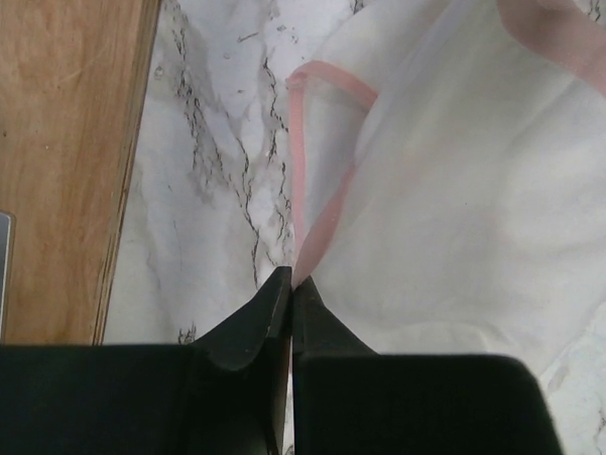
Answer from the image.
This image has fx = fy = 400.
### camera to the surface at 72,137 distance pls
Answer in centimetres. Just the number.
21.3

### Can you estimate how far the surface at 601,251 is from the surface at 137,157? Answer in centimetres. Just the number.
23.6

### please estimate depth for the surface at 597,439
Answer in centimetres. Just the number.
19.1

